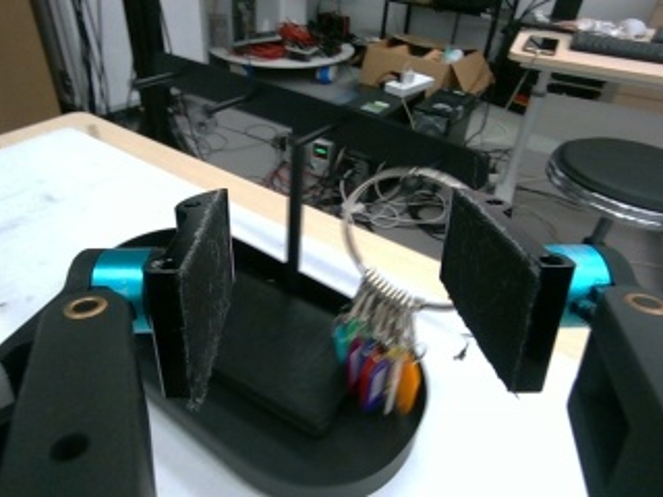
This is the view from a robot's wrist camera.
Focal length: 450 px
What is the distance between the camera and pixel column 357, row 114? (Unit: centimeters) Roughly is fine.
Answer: 26 centimeters
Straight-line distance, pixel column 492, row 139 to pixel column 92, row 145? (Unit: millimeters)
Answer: 2020 millimeters
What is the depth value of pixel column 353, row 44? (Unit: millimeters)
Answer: 3105 millimeters
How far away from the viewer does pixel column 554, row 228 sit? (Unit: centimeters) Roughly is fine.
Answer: 170 centimeters
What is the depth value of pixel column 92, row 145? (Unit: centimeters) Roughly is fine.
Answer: 61 centimeters
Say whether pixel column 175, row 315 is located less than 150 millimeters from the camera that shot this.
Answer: yes
